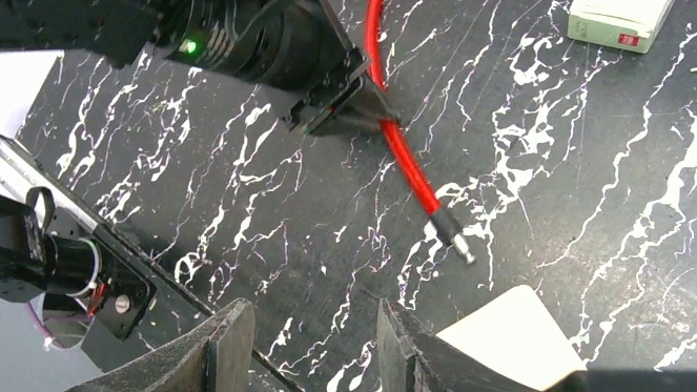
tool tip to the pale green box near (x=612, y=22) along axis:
24cm.
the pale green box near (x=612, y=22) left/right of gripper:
Right.
